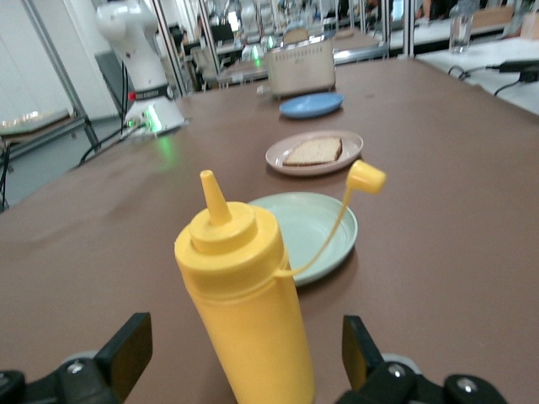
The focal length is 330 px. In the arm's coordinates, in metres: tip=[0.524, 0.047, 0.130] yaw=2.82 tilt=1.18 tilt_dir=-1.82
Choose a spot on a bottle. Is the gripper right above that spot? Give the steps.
Bottle: pixel (231, 252)
Where the gripper would land: below the picture
Gap right in the picture: about -0.003 m
Gap up in the picture: about 0.019 m
Picture right, in the arm's axes = (cos(yaw), sin(yaw)) = (cos(2.82), sin(2.82)) = (-0.949, 0.316)
Picture up, in the arm's axes = (-sin(yaw), cos(yaw)) = (-0.316, -0.949)
Move = gap right * picture right + gap up * picture up = -0.003 * (-0.949, 0.316) + 0.019 * (-0.316, -0.949) = (-0.003, -0.019) m
New position = tip + move = (0.524, 0.047) + (-0.003, -0.019) = (0.521, 0.028) m
Distance to move = sqrt((-0.003)^2 + (-0.019)^2) = 0.019 m
Lined up (within 0.02 m)? 0.019 < 0.02, so yes
